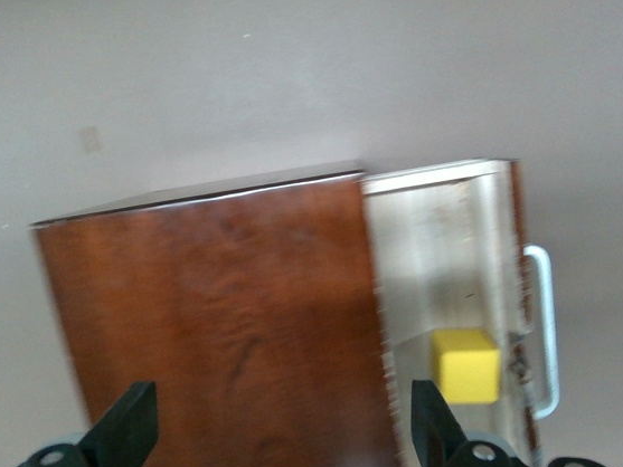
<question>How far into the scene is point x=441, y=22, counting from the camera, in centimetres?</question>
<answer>47.1</answer>
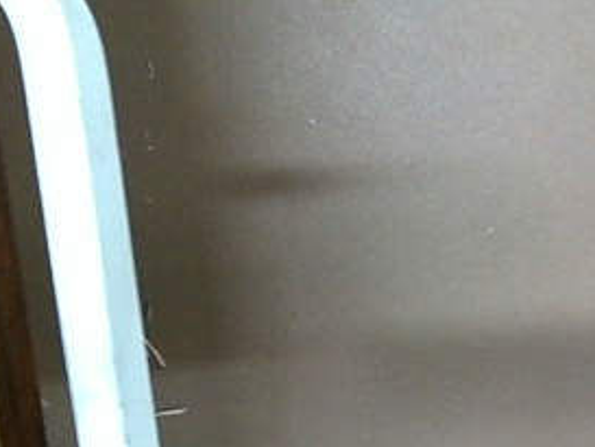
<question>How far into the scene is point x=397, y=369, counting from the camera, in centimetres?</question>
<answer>29.1</answer>
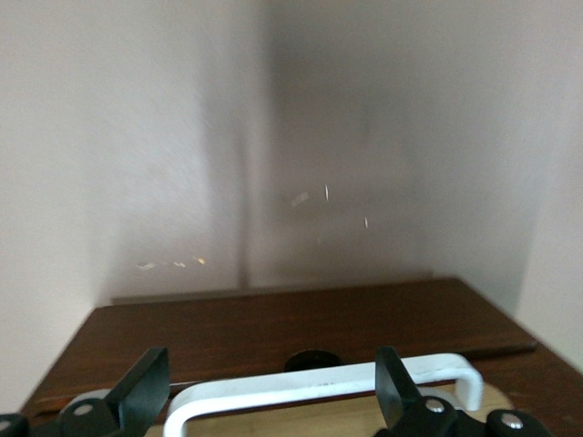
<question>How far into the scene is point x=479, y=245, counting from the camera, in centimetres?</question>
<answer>34.9</answer>
